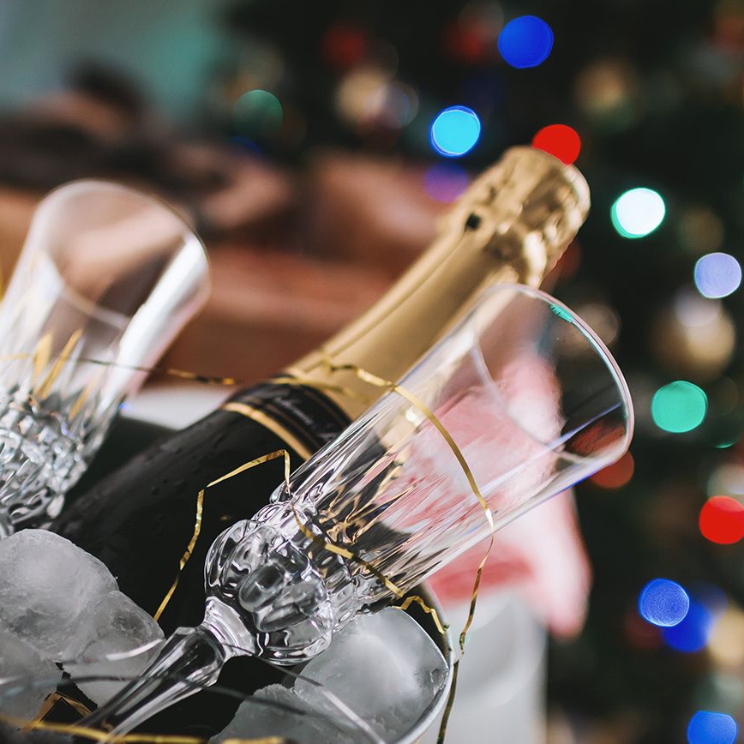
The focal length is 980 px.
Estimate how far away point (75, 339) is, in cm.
29.7
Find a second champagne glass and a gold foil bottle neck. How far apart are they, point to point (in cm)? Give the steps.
Second champagne glass: at (400, 490), depth ≈ 23.2 cm
Gold foil bottle neck: at (459, 270), depth ≈ 33.9 cm
Offset across the image ≈ 7.4 cm
Depth offset = 33.9 - 23.2 = 10.7 cm
Distance = √(offset across the image² + depth offset²) = √(7.4² + 10.7²) = 13.0 cm
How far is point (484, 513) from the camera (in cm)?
22.9
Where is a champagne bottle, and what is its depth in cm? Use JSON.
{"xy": [318, 393], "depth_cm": 34.8}
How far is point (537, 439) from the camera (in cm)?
22.5
